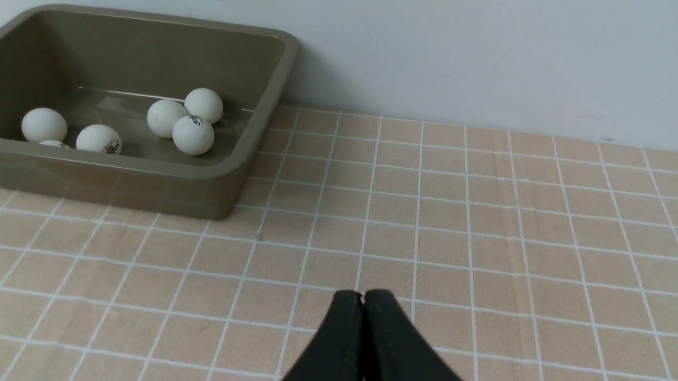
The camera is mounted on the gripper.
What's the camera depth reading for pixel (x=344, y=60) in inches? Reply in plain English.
Pixel (x=344, y=60) lies at roughly 21.4 inches from the camera.
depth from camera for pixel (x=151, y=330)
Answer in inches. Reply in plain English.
The distance between the camera and pixel (x=151, y=330) comes out to 15.1 inches.
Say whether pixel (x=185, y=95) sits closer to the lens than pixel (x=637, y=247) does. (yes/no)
No.
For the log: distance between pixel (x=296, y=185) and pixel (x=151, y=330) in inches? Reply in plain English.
The vector from pixel (x=296, y=185) to pixel (x=151, y=330) has a length of 7.4 inches.
